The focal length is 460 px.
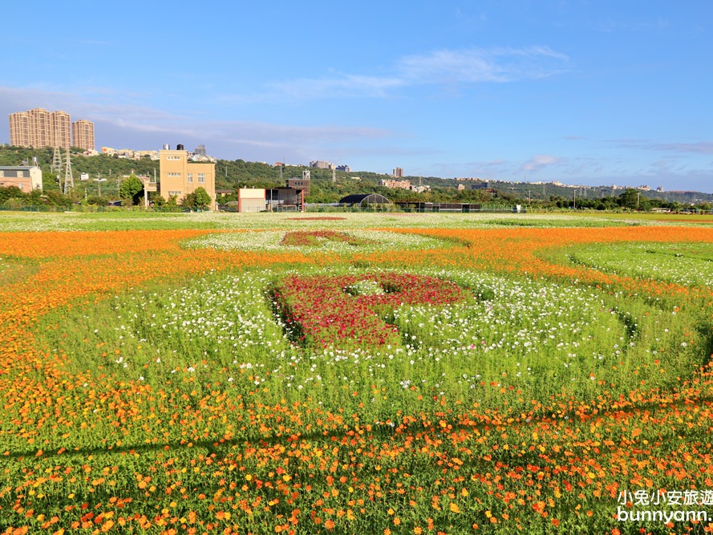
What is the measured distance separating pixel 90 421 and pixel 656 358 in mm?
11681

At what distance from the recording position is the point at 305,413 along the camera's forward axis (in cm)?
814

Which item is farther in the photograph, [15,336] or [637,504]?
[15,336]

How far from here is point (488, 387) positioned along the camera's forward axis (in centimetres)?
906

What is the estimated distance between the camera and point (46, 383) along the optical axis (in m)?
9.32

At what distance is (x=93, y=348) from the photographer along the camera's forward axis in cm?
1109

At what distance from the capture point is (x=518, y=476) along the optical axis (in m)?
5.85

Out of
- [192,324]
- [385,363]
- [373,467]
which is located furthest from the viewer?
[192,324]

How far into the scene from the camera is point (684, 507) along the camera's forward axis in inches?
205

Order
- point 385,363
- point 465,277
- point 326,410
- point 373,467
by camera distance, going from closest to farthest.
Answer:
point 373,467 → point 326,410 → point 385,363 → point 465,277

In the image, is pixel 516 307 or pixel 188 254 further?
pixel 188 254

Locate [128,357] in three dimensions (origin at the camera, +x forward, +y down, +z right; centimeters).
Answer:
(1050, 202, -511)

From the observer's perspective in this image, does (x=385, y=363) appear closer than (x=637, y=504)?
No

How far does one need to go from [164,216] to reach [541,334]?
63.0 meters

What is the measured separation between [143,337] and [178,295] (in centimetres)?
330

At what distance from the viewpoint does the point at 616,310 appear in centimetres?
1391

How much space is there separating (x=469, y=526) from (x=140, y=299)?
12870 mm

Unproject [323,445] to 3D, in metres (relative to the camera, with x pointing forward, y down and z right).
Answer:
(6.98, 2.70, -0.49)

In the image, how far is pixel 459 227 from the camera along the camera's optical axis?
1880 inches

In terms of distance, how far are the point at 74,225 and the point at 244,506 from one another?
47.3 meters

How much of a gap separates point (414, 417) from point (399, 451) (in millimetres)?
1288

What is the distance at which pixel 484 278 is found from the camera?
1732 cm

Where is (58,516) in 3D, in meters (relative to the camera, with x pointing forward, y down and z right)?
(5.44, 2.89, -3.44)
